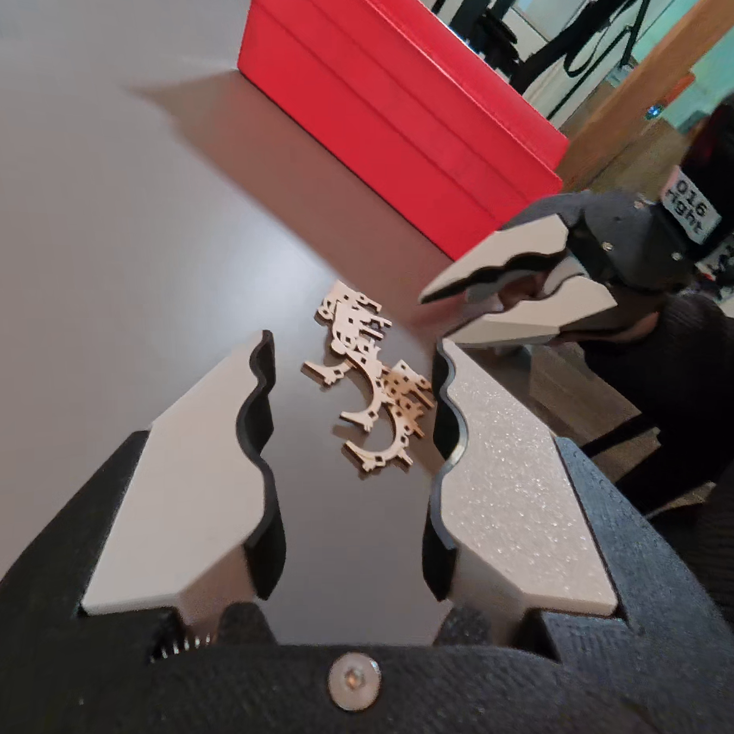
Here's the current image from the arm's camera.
I'd like the distance from the camera to the surface at 494,240.
26.3 cm.

I'd like the distance from the camera to the surface at 231,204.
26.8 cm.

I'd like the distance from the camera to the surface at 481,503.
7.7 cm.

I'd like the distance from the camera to the surface at 601,146.
244.3 cm.

I'd like the distance from the camera to the surface at 715,508.
25.4 cm.

I'd like the distance from the camera to the surface at 233,506.
7.5 cm.

